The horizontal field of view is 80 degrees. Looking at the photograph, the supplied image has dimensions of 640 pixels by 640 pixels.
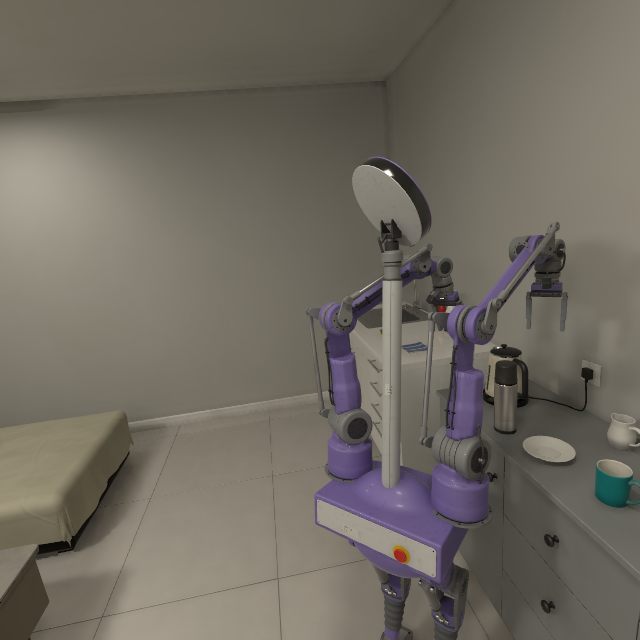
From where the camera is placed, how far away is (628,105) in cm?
117.1

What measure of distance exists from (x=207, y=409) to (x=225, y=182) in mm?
1984

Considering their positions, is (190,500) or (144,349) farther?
(144,349)

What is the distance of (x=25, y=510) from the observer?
6.291 ft

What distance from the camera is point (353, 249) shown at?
10.973ft

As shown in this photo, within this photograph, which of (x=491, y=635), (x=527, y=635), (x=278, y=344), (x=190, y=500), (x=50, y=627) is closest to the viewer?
(x=527, y=635)

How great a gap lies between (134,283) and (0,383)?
4.549 ft

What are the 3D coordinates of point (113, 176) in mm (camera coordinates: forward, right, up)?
(2931, -1592, 1106)

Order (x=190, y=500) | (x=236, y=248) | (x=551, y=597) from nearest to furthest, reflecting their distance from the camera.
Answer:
1. (x=551, y=597)
2. (x=190, y=500)
3. (x=236, y=248)

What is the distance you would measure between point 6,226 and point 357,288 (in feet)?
9.220

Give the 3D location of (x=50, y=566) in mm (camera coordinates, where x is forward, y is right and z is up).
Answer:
(2038, -1445, -1321)

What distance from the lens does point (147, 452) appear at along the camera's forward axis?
305.2 cm

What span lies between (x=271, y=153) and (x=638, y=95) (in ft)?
8.025

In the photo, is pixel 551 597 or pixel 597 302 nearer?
pixel 551 597

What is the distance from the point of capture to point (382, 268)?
3.424 metres

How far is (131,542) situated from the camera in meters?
2.146

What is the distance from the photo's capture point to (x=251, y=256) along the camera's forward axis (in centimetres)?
322.4

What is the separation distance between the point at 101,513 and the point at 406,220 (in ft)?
8.606

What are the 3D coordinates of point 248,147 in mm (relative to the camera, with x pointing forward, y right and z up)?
(3032, -570, 1375)

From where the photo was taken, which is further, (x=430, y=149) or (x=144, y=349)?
(x=144, y=349)

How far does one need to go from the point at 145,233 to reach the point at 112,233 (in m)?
0.248

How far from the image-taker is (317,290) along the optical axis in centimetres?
337.7

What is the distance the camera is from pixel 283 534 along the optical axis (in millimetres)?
2092
